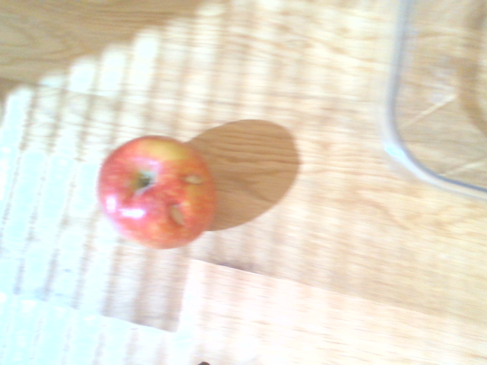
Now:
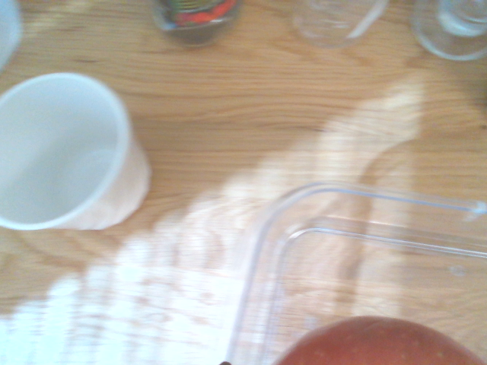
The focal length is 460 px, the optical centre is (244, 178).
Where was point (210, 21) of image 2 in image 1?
out of view
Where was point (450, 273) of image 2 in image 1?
out of view
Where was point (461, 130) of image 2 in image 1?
out of view
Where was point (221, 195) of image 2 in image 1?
out of view
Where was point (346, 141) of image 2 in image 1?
out of view
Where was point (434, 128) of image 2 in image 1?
out of view
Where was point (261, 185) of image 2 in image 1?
out of view
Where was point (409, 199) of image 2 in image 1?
out of view
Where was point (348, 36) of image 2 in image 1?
out of view
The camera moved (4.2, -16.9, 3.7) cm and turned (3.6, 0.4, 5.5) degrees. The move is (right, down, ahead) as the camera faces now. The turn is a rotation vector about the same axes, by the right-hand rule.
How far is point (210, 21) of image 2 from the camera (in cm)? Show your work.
Match in image 1: out of view, so can't triangulate
Estimated depth ~ 39.3 cm
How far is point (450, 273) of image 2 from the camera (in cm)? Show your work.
Match in image 1: out of view, so can't triangulate
Estimated depth ~ 36.6 cm
